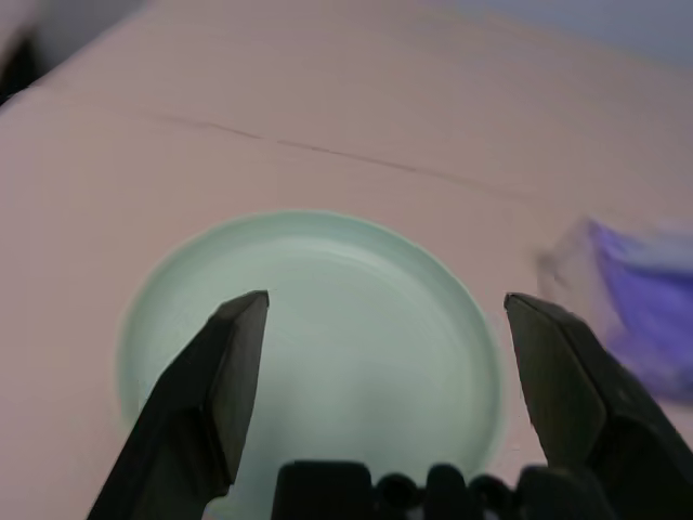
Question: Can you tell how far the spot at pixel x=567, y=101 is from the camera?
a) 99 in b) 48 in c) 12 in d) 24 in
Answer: d)

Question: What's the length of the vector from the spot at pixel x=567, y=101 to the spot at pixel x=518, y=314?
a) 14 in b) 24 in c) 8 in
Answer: b)

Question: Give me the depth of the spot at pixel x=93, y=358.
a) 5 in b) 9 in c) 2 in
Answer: b)

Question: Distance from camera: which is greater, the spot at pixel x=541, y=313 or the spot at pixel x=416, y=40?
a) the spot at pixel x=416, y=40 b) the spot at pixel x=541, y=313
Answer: a)

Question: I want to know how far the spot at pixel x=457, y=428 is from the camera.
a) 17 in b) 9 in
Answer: b)

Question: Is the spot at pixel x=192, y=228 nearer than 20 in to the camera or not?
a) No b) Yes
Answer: b)

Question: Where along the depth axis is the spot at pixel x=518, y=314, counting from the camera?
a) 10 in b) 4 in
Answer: b)

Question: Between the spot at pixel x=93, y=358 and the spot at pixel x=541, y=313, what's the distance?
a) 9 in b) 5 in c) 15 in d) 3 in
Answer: a)

